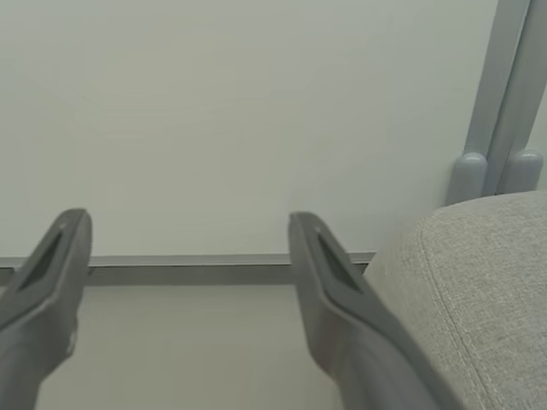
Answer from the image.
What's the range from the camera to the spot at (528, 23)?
0.581 metres
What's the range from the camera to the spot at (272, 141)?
0.629 metres
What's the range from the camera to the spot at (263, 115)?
0.607 metres
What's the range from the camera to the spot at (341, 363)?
0.085 metres
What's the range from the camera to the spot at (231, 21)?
0.540 metres
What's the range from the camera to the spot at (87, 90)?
0.566 metres
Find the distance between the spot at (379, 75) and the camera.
0.593 metres
